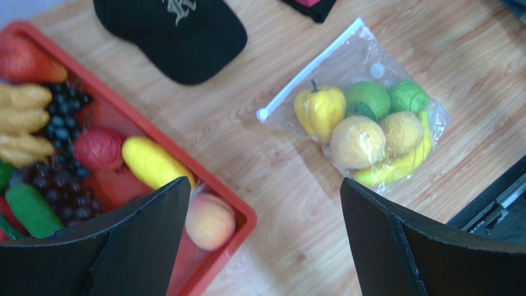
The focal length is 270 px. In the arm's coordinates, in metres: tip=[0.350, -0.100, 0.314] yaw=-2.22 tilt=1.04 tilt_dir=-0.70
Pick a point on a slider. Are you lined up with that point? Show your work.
Slider: pixel (264, 114)
Going straight down, the gripper lands at: (250, 191)
Error right in the picture ≈ 0.021 m
Error up in the picture ≈ 0.131 m
Picture right, in the arm's axes = (cos(yaw), sin(yaw)) = (cos(-2.22), sin(-2.22)) = (-0.605, -0.797)
Picture up, in the arm's axes = (-sin(yaw), cos(yaw)) = (0.797, -0.605)
Move = error right × picture right + error up × picture up = 0.021 × (-0.605, -0.797) + 0.131 × (0.797, -0.605) = (0.092, -0.096) m
Goal = tip + move = (0.350, -0.100) + (0.092, -0.096) = (0.442, -0.196) m
Length of the move = √(0.092² + (-0.096)²) = 0.133 m
Lined up (within 0.02 m)? 0.133 ≥ 0.02, so no
